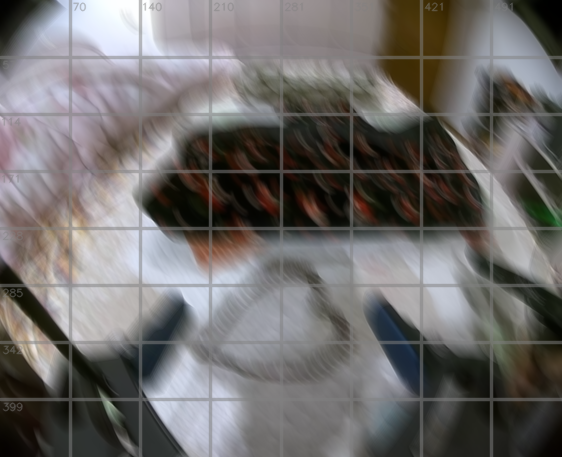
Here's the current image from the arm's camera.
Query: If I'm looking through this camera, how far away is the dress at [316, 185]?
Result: 0.202 meters.
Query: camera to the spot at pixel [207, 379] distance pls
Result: 0.136 meters.
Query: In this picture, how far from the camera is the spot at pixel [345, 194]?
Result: 0.198 meters.
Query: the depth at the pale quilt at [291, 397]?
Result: 0.131 meters.
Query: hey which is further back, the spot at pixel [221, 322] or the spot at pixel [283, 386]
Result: The spot at pixel [221, 322].
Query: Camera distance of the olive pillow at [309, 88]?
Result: 0.472 meters.
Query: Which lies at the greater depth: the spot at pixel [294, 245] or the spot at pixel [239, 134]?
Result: The spot at pixel [239, 134].
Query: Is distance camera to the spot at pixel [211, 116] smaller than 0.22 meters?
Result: No.
